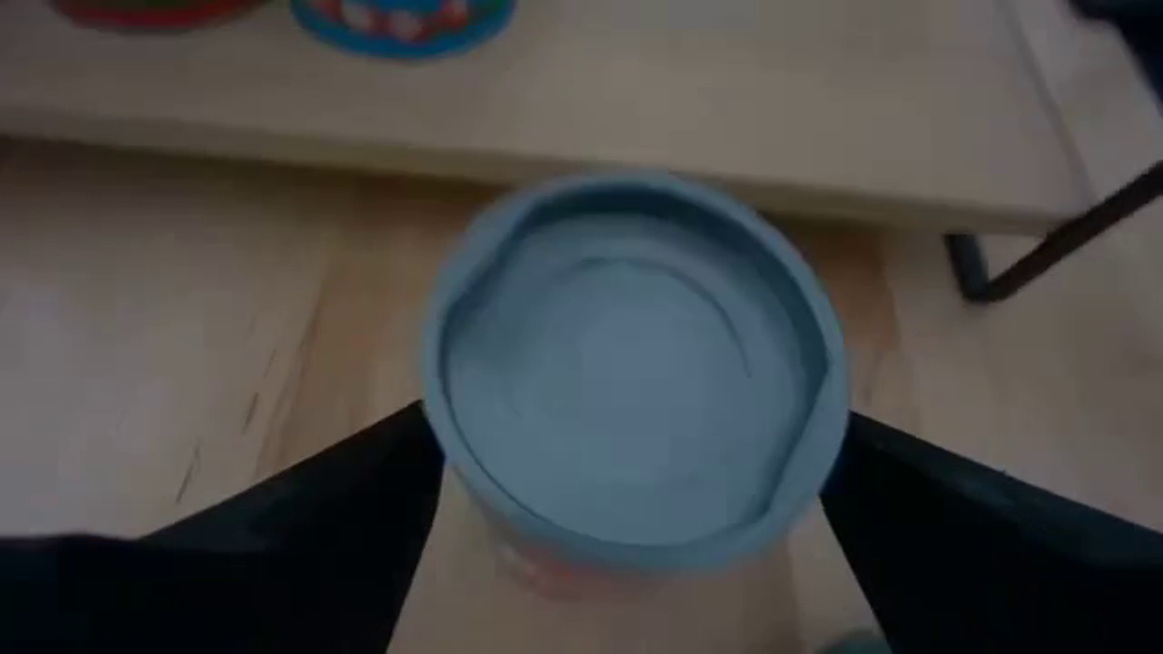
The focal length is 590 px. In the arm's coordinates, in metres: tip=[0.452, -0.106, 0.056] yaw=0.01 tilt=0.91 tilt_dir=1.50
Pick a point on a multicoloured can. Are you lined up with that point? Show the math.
Multicoloured can: pixel (406, 39)
Spot straight below the gripper: (639, 435)
Error right in the picture ≈ -0.060 m
Error up in the picture ≈ 0.107 m
Picture right, in the arm's axes = (cos(yaw), sin(yaw)) = (cos(0.01), sin(0.01)) = (1.000, 0.010)
Picture up, in the arm's axes = (-sin(yaw), cos(yaw)) = (-0.010, 1.000)
Move = error right × picture right + error up × picture up = -0.060 × (1.000, 0.010) + 0.107 × (-0.010, 1.000) = (-0.061, 0.106) m
Goal = tip + move = (0.452, -0.106) + (-0.061, 0.106) = (0.391, 0.000) m
Distance to move = √((-0.061)² + 0.106²) = 0.122 m
Lined up (within 0.02 m)? 0.122 ≥ 0.02, so no
